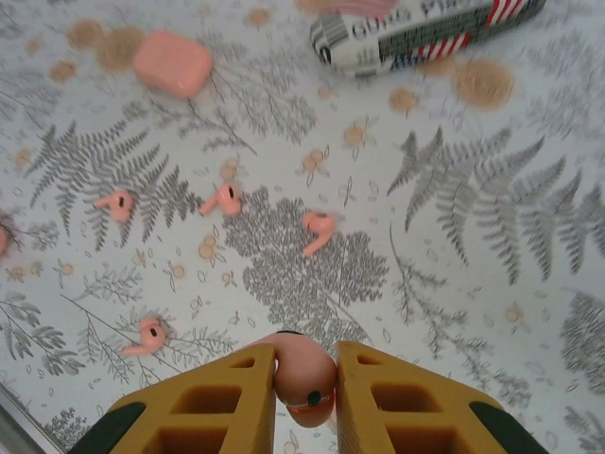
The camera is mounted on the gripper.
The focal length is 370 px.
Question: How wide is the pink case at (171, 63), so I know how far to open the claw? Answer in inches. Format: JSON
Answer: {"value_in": 2.3}

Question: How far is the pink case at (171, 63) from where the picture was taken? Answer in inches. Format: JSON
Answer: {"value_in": 11.0}

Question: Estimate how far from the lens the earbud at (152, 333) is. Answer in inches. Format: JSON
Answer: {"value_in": 9.8}

